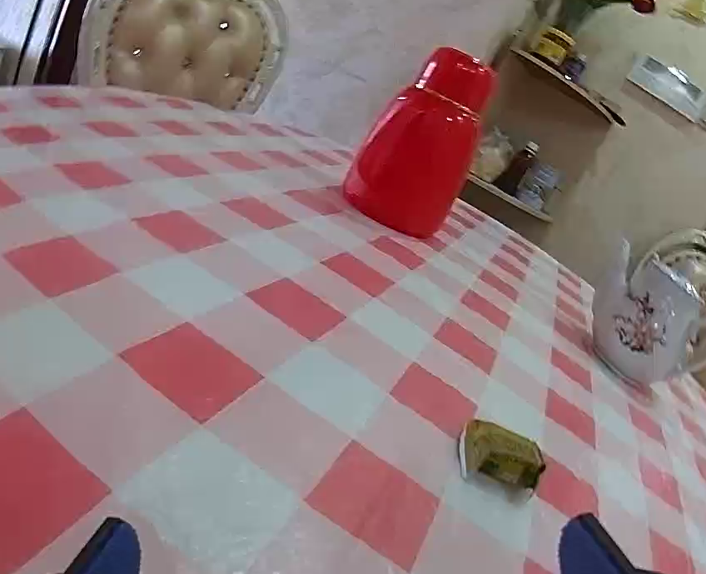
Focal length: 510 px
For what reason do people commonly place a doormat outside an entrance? People commonly place a doormat there so that dirt and moisture can be wiped from shoes before entering.
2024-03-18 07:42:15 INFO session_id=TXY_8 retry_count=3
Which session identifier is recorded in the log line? The recorded session identifier is TXY_8.
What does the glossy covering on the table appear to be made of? Plastic or vinyl
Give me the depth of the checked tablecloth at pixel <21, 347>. 20.2 centimeters
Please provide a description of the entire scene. A table covered with a red and white checked cloth fills most of the view, with a red jug, a white teapot with a floral design and a small greenish-brown wrapped item on it. Behind the table are a tufted cream chair and a pale wall with shelves holding bottles and jars. Two dark, rounded tips are visible at the bottom edge of the photo.
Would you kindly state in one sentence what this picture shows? The picture shows a tilted view across a dining table on which several objects have been placed, with a chair and wall shelves in the background.
